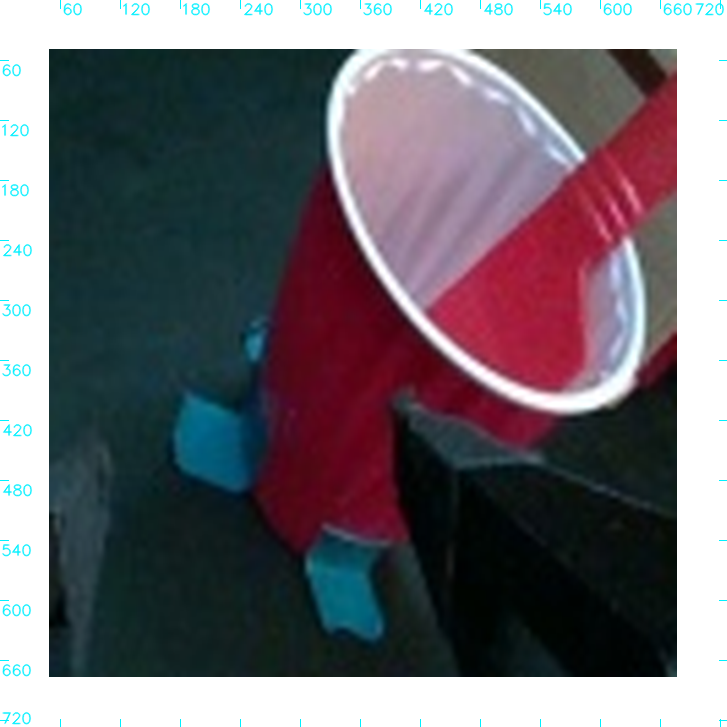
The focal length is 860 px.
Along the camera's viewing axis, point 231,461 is 31.7 cm out.
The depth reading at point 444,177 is 29.4 cm.
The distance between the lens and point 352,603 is 31.1 cm.
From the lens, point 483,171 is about 29.0 cm away.
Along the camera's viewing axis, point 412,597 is 32.9 cm out.
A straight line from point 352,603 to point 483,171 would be 12.2 cm long.
